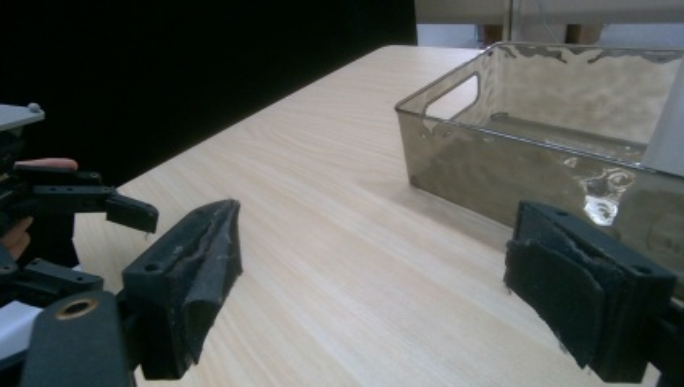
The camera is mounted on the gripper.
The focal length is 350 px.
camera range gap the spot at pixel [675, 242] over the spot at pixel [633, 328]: 108 millimetres
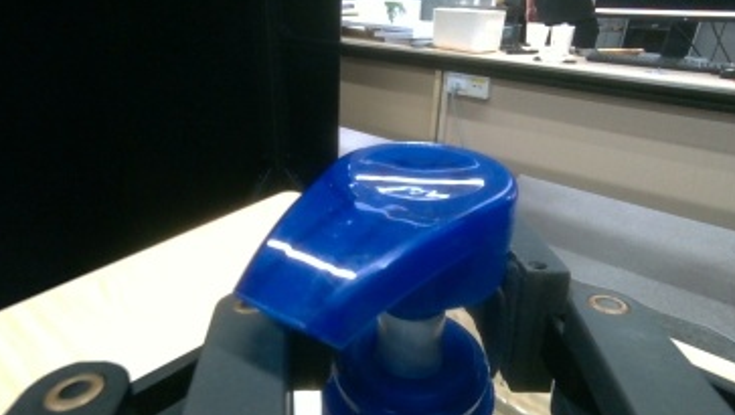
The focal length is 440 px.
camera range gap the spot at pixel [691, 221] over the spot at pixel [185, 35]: 795 millimetres
